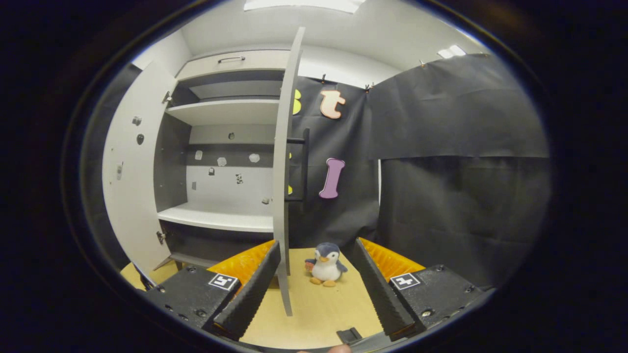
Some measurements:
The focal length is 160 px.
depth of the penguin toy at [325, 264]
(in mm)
614 millimeters

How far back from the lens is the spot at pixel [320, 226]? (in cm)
116.2 centimeters

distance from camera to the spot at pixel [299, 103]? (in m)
1.029 meters

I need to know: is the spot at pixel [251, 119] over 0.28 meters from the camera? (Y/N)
Y

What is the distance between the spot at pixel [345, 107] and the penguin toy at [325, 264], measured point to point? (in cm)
122.5 centimeters

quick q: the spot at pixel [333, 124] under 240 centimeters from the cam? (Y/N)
Y

